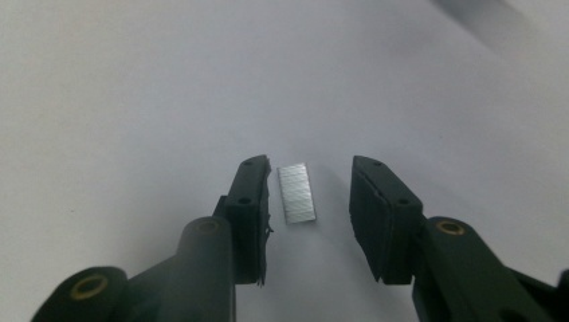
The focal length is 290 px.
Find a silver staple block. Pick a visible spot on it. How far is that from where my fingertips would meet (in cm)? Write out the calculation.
Where the fingertips would meet: pixel (307, 177), depth ≈ 11.2 cm
Silver staple block: pixel (293, 175), depth ≈ 12.6 cm
Ahead = object depth − fingertip depth = 12.6 − 11.2 = 1.4 cm
Right of the fingertips ≈ -0.5 cm
Down from the fingertips ≈ 0.0 cm
Straight-line distance = √(ahead² + right² + down²) = √(1.4² + (-0.5)² + 0.0²) = 1.5 cm
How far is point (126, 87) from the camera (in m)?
0.148
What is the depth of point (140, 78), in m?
0.148
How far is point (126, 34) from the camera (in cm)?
15.5
